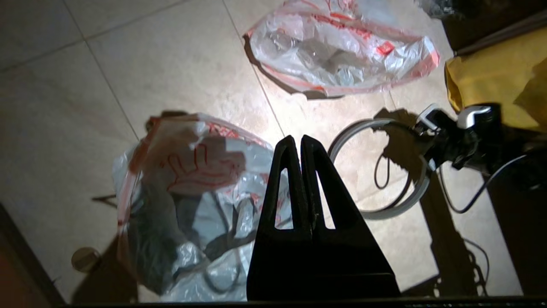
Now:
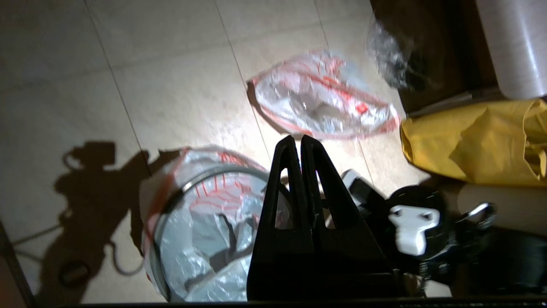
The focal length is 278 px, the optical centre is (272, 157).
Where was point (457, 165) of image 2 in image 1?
[526, 112]
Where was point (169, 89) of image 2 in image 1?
[153, 55]
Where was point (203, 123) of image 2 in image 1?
[197, 91]
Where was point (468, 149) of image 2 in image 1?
[542, 90]
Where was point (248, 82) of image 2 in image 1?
[244, 35]
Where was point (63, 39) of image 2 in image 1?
[27, 11]
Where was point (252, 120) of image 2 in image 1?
[254, 81]
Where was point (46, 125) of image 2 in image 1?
[31, 112]
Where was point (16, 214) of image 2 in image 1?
[21, 206]
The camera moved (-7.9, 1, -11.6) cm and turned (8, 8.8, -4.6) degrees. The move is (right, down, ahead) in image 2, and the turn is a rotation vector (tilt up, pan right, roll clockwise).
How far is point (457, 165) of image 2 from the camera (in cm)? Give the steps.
Match in image 1: (526, 112)
Lens distortion: small
Corrected for the turn = (526, 112) rotated by (-8, -8.8, 4.6) degrees = (456, 170)
Shift in y = 170 - 165 = 5 px, too small to triangulate
Depth ≈ 84.4 cm
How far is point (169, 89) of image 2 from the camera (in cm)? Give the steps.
Match in image 1: (153, 55)
Lens distortion: small
Corrected for the turn = (153, 55) rotated by (-8, -8.8, 4.6) degrees = (113, 80)
Shift in x = 113 - 169 = -56 px
Pixels from centre = 113 - 272 = -159 px
Depth = (focal length × move right - pixels from centre × move ahead) / shift = (278 × (-7.9) - (-159) × (-11.6)) / (-56) = (-2196.2 - 1844.4) / (-56) = -4040.6 / (-56) = 72.2 cm
